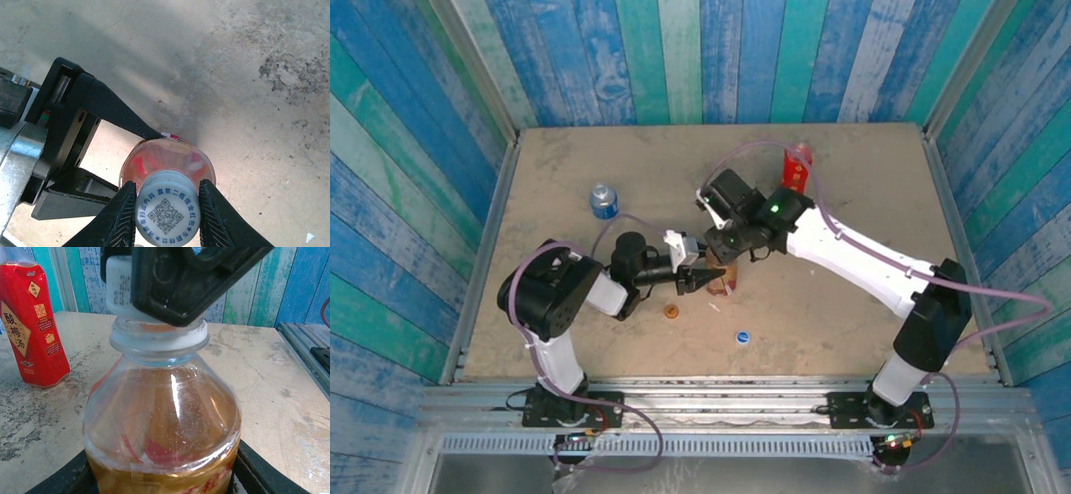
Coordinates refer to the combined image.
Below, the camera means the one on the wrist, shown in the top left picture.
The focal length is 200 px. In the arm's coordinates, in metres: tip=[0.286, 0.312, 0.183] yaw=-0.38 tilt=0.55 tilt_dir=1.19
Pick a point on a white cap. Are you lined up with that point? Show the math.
White cap: pixel (166, 206)
Where the gripper would land: (168, 191)
Gap right in the picture ≈ -0.001 m
Gap up in the picture ≈ -0.004 m
Picture right, in the arm's axes = (cos(yaw), sin(yaw)) = (cos(-0.38), sin(-0.38)) = (0.929, -0.371)
Picture up, in the arm's axes = (-sin(yaw), cos(yaw)) = (0.371, 0.929)
Move = gap right × picture right + gap up × picture up = -0.001 × (0.929, -0.371) + (-0.004) × (0.371, 0.929) = (-0.002, -0.003) m
New position = tip + move = (0.286, 0.312) + (-0.002, -0.003) = (0.284, 0.309) m
Distance to move = √((-0.002)² + (-0.003)²) = 0.004 m
Lined up (within 0.02 m)? 0.004 < 0.02, so yes
